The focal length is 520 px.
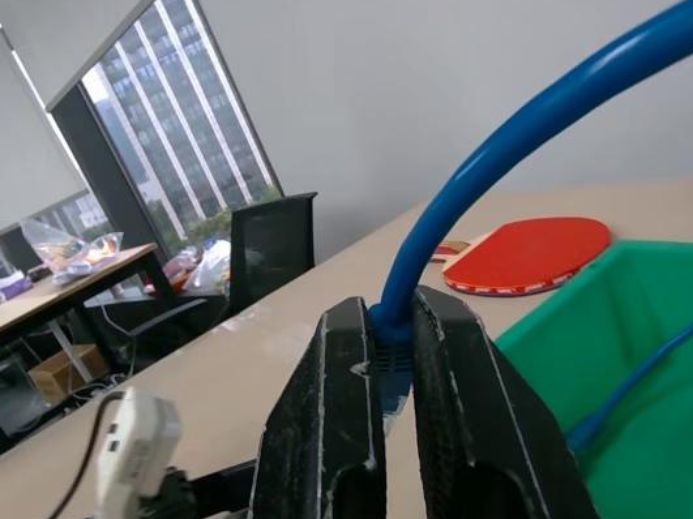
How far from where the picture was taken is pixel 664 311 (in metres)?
0.295

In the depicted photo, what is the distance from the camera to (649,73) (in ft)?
0.200

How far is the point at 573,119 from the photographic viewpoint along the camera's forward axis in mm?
65

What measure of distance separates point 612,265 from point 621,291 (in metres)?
0.016

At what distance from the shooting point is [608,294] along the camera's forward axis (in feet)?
0.943

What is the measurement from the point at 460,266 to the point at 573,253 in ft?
0.399

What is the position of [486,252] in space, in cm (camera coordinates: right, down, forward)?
(15.4, -0.8, 57.3)

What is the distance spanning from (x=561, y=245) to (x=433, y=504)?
485mm

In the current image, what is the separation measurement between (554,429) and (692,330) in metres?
0.255

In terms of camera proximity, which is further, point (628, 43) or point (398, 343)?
point (398, 343)

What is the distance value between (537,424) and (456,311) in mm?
25

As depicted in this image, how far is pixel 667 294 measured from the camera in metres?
0.292

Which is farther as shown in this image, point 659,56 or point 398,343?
point 398,343

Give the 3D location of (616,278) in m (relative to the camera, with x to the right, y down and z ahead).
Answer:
(0.153, 0.011, 0.291)

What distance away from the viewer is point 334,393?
0.066m

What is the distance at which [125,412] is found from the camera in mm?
217

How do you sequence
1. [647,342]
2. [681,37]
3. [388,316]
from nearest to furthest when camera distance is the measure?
[681,37] < [388,316] < [647,342]

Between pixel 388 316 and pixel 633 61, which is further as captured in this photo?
pixel 388 316

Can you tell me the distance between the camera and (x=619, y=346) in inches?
11.36

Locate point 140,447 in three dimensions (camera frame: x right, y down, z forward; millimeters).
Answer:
(-86, 79, 213)

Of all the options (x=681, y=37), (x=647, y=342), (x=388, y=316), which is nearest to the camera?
(x=681, y=37)

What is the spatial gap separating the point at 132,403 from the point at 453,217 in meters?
0.192

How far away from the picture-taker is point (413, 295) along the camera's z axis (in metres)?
0.088
